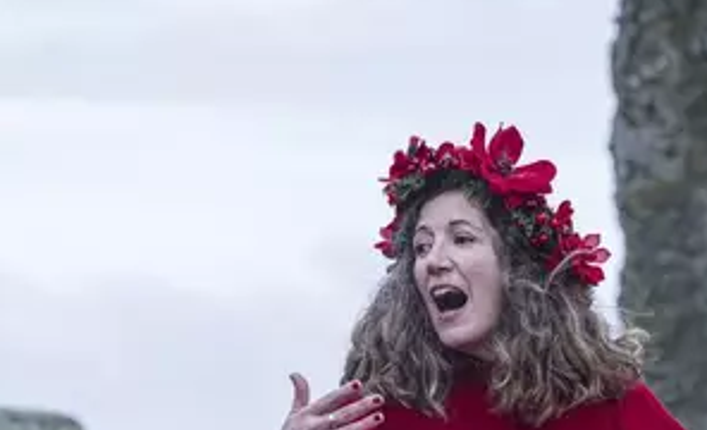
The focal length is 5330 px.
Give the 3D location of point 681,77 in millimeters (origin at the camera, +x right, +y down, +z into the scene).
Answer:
(1257, -526, 20374)

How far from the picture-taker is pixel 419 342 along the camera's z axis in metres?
8.02

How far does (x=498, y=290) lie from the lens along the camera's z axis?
806cm

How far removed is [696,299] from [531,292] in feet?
40.2

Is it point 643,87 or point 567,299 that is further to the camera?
point 643,87

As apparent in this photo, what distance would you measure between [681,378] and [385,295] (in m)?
12.1

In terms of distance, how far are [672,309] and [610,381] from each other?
1227cm

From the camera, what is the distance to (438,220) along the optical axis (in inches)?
319

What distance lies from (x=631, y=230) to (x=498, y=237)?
1232cm

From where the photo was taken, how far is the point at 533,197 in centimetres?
815

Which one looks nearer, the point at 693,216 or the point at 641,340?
the point at 641,340

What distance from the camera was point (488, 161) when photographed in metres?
8.15

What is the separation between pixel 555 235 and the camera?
8175 mm

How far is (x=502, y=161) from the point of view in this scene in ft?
26.8

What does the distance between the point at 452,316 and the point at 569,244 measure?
290 millimetres

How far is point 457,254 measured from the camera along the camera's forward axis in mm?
8051

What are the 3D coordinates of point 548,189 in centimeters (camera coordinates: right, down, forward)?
(30, -4, 819)

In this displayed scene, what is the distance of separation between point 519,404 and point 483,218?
1.21 feet

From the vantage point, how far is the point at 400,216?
825cm

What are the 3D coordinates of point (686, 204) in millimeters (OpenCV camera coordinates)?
(1274, -41, 20356)

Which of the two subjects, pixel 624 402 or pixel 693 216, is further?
pixel 693 216
